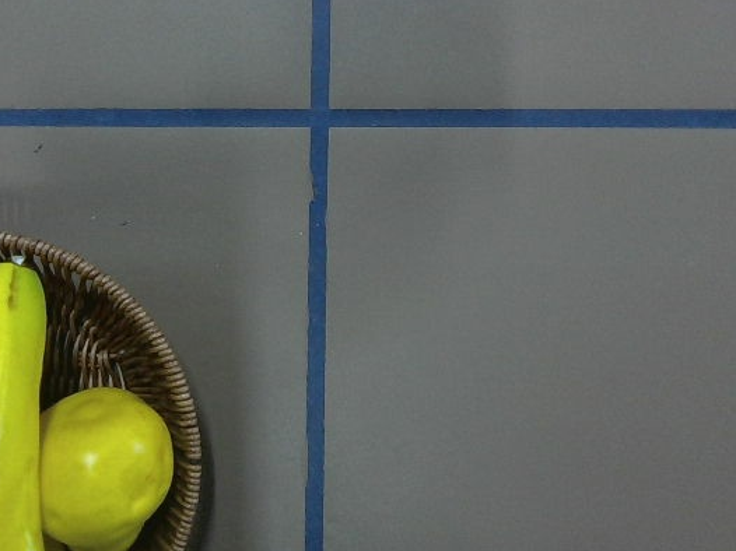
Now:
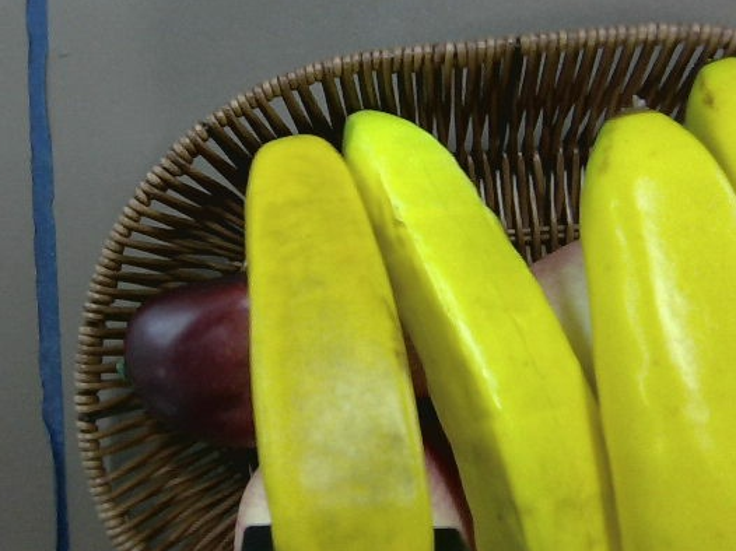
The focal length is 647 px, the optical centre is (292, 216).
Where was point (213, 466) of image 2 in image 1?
out of view
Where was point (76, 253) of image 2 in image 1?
out of view
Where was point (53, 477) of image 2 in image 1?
out of view
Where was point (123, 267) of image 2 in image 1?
out of view
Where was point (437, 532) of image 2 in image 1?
out of view
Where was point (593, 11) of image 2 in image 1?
[17, 192]
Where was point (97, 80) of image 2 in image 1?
out of view
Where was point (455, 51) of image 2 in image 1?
out of view
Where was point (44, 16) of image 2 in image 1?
out of view
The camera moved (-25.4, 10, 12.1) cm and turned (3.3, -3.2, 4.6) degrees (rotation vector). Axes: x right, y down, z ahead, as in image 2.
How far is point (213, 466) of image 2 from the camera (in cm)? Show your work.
In image 1: out of view, so can't triangulate
Depth by eye: about 25.2 cm
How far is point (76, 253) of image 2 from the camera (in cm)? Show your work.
In image 1: out of view, so can't triangulate
Depth by eye: about 27.5 cm
